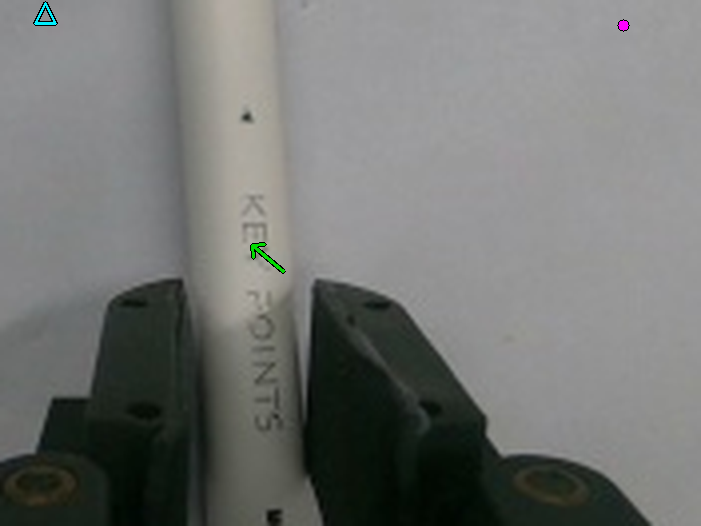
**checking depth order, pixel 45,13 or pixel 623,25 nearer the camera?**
Pixel 45,13

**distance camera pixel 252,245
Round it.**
9cm

